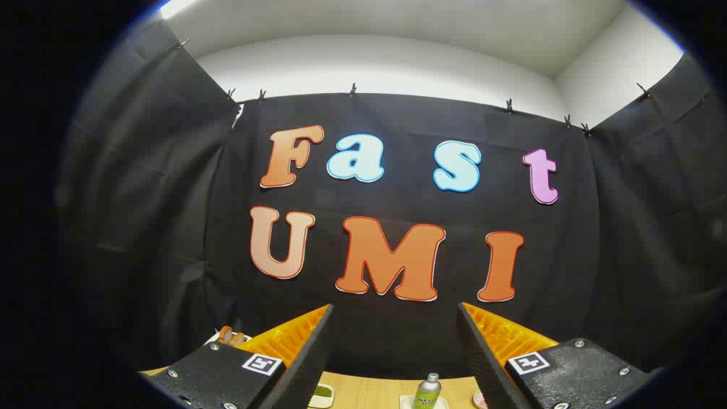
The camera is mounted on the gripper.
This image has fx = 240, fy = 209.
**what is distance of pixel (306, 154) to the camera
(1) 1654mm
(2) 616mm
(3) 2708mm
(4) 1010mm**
4

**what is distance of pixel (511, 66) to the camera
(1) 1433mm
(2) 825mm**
1

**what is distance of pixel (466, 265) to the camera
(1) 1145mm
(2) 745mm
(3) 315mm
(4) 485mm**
2

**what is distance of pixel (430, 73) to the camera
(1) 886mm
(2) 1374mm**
2

